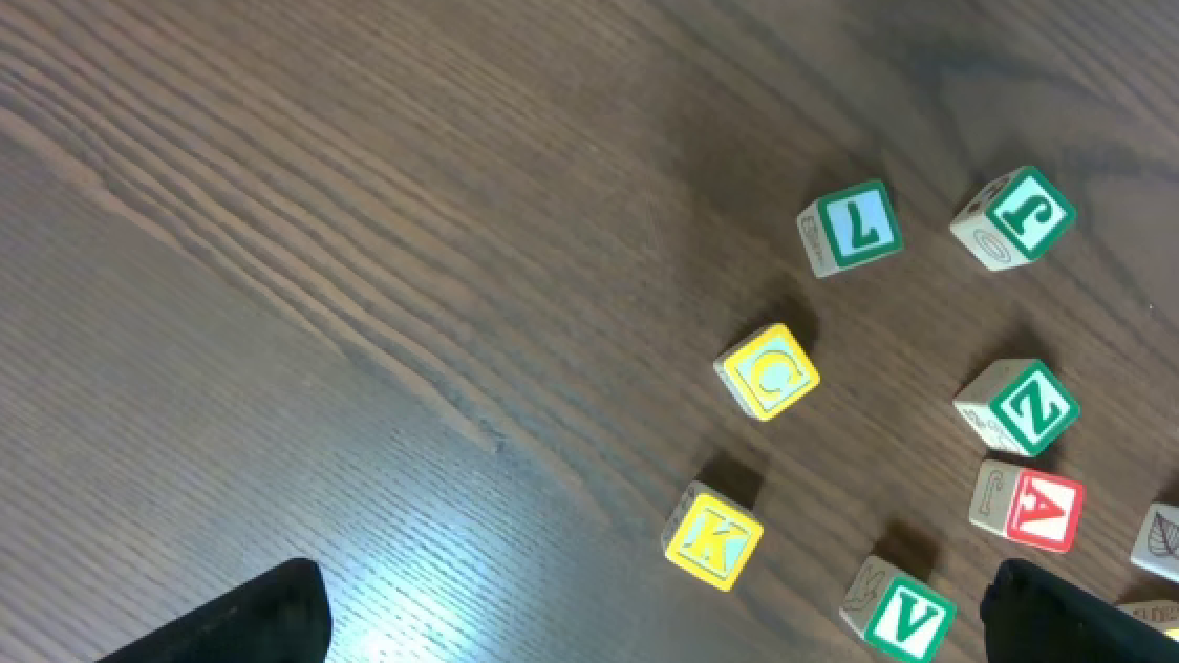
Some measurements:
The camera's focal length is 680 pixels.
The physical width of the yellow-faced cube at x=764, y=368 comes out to 3.2 cm.
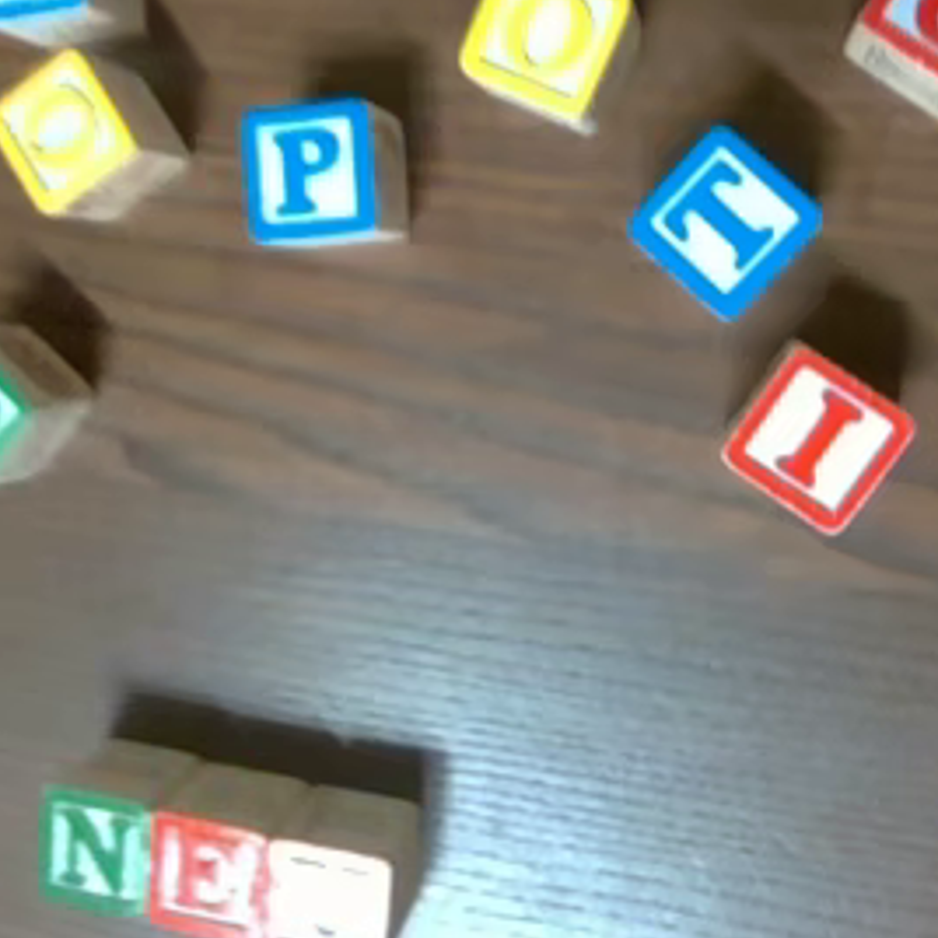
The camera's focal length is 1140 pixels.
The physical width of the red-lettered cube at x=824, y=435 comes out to 3.1 cm.
